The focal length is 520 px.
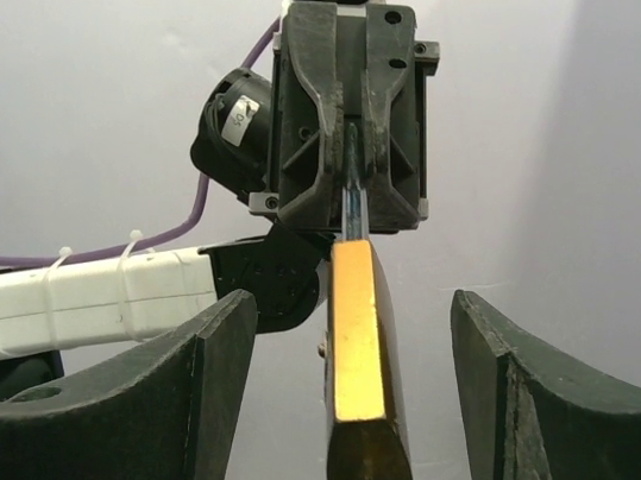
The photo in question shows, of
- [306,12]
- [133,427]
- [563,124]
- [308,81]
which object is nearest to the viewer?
[133,427]

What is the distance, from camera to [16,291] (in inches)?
14.12

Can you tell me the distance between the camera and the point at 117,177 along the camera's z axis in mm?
704

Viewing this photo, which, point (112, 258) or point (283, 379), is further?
point (283, 379)

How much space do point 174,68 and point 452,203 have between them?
1.342 feet

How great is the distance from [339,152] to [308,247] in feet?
0.49

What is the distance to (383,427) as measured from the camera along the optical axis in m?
0.08

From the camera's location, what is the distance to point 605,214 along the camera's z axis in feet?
2.28

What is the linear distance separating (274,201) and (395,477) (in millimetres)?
161

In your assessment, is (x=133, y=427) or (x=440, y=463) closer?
(x=133, y=427)

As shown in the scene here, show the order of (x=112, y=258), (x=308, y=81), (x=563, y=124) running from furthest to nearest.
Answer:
(x=563, y=124) → (x=112, y=258) → (x=308, y=81)

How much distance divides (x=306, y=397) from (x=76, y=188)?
410mm

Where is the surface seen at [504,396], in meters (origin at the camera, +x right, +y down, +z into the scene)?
(0.032, 0.027, 0.087)

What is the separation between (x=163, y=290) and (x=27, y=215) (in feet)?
1.54

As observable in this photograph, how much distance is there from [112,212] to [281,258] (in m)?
0.47

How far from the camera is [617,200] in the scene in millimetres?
694

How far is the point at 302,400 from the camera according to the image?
715 millimetres

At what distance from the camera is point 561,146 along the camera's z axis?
68.9 centimetres

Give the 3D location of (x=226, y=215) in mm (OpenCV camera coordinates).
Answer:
(-123, -32, 707)

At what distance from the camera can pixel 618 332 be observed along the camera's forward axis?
2.322 ft

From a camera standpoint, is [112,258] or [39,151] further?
[39,151]

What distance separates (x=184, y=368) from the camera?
0.10 metres

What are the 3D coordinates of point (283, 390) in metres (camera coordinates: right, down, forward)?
(-0.048, 0.206, 0.714)
